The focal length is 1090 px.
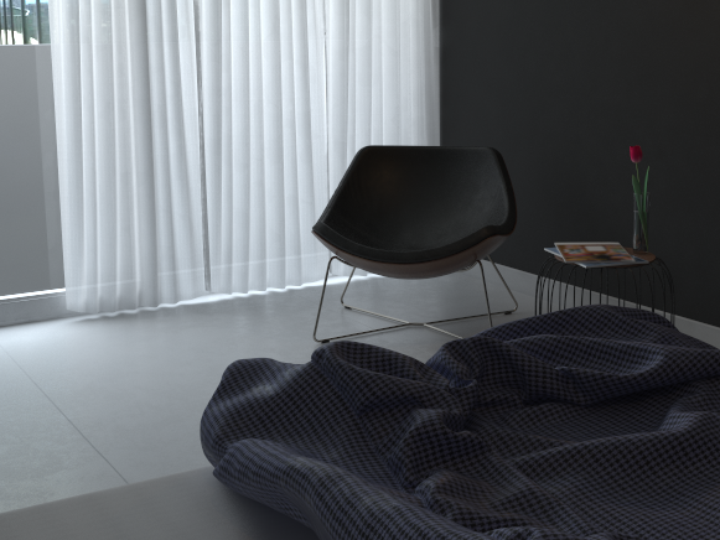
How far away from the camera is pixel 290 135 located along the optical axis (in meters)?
4.93

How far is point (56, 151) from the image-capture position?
4568 millimetres

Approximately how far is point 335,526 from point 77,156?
11.2ft

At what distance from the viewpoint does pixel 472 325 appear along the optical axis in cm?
439

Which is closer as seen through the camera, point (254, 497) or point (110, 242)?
point (254, 497)

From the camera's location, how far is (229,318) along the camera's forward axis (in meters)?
4.57

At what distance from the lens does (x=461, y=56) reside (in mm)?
5090

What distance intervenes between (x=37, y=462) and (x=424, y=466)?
1826mm

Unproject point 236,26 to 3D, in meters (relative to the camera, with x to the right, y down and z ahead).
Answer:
(-0.54, -1.06, 4.74)

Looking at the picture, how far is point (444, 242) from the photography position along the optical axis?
173 inches

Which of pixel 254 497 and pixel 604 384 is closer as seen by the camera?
pixel 254 497

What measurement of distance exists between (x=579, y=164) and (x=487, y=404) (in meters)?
2.79

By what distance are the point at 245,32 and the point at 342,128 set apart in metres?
0.64

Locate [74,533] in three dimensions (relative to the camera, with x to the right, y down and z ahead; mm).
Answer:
(-417, 385, 1660)

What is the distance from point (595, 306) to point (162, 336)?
260cm

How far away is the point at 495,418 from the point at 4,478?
169cm

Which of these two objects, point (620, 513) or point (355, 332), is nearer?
point (620, 513)

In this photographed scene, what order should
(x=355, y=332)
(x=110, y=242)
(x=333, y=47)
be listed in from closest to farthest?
(x=355, y=332), (x=110, y=242), (x=333, y=47)

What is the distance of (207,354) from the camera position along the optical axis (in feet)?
13.4

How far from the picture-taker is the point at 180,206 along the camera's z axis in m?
4.74

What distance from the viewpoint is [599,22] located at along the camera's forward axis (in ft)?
13.9

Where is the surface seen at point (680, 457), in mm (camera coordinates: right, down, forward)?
(465, 272, 1586)

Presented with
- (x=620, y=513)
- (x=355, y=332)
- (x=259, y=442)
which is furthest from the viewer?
(x=355, y=332)
